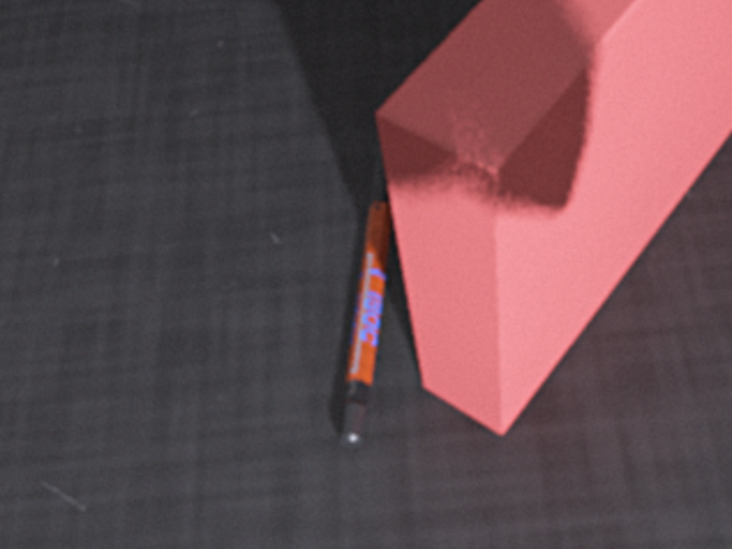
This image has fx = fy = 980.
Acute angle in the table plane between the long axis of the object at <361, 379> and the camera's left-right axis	83 degrees
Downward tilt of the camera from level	55 degrees
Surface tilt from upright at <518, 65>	90 degrees
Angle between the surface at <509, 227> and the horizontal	90 degrees
